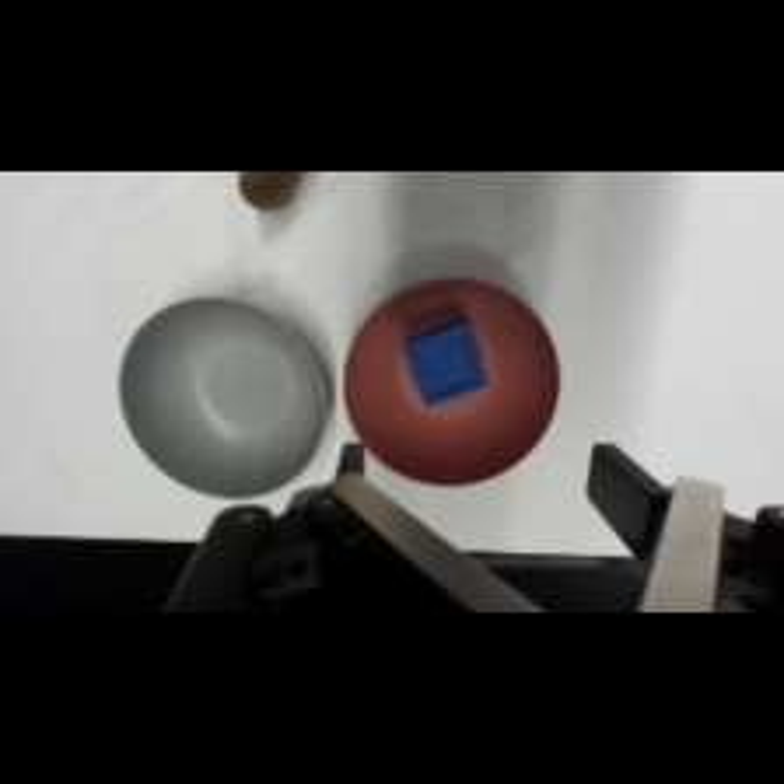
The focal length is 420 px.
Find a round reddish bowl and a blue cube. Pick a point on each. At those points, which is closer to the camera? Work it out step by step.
Round reddish bowl: pixel (477, 435), depth: about 40.0 cm
Blue cube: pixel (446, 362), depth: about 35.1 cm
Comparison: 35.1 < 40.0
Closer to the camera: blue cube
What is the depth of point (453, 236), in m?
0.365
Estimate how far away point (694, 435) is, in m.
0.407
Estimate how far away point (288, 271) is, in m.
0.378
